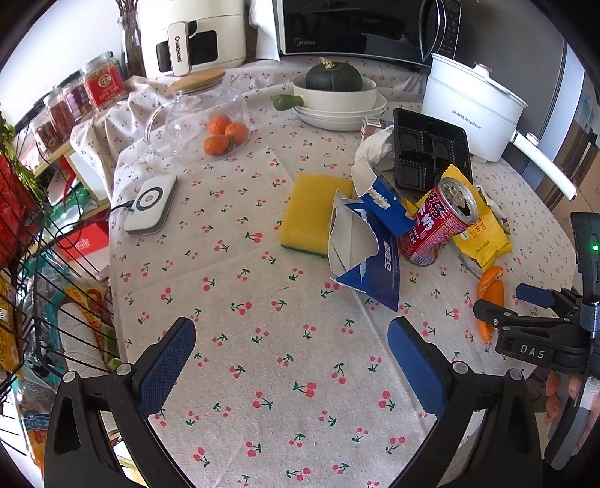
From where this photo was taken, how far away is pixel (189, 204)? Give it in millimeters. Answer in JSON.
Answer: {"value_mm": 261}
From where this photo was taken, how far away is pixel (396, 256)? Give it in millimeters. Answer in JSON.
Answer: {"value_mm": 194}
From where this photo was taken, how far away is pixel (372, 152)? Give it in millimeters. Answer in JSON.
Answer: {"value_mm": 256}
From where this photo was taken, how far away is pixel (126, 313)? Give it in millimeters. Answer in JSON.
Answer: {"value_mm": 184}
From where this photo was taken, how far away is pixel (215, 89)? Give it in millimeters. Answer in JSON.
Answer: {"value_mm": 248}
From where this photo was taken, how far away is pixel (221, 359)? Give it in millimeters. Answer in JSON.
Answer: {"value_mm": 167}
